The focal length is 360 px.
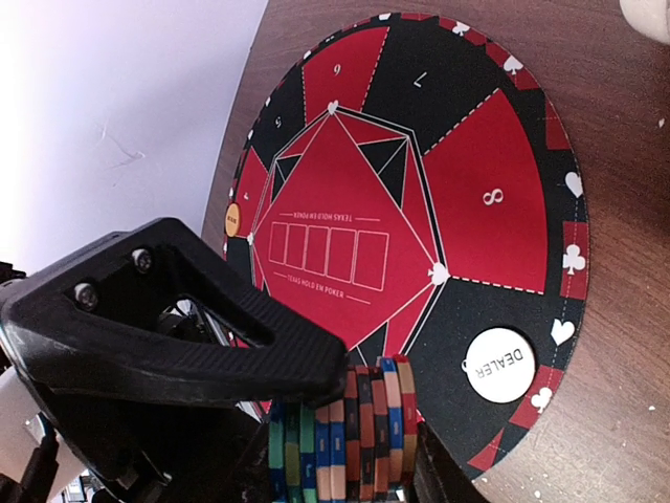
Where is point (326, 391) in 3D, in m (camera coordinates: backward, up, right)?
(-0.071, -0.030, -0.003)

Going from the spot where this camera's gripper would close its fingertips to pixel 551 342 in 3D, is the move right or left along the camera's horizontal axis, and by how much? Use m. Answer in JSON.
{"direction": "right", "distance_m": 0.119}

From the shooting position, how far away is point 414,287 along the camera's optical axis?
0.25 meters

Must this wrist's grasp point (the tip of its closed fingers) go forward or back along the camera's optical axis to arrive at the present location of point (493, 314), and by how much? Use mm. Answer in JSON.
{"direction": "forward", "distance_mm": 112}

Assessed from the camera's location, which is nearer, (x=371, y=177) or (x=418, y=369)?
(x=418, y=369)

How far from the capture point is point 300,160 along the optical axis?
0.38 metres

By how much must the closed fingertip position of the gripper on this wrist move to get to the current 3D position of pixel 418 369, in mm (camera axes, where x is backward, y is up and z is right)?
(-153, -34, 55)

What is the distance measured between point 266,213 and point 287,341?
36.3cm

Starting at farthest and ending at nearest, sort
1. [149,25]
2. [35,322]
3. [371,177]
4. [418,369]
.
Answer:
[149,25] → [371,177] → [418,369] → [35,322]

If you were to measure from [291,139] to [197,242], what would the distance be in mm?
314

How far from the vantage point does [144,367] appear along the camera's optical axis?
6.3cm

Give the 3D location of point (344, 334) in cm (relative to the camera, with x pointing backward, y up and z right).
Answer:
(-30.8, -7.6, 0.4)

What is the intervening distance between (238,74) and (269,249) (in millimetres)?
353

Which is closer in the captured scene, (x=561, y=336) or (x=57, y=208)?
(x=561, y=336)

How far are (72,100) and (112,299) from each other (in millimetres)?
573

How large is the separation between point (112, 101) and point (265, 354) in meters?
0.60

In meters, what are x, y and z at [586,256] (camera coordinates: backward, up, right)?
(-0.161, -0.004, 0.134)

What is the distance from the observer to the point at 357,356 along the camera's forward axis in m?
0.29

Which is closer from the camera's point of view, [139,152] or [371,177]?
[371,177]

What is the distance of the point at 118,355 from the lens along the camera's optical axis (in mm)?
63

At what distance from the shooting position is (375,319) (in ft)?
0.92

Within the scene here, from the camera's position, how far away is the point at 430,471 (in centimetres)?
6.5

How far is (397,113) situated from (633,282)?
0.695 ft

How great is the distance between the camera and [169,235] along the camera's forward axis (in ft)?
0.34

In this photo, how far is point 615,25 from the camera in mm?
140

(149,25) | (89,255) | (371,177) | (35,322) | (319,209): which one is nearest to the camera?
(35,322)

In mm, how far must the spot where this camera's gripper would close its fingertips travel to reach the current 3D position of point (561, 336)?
145
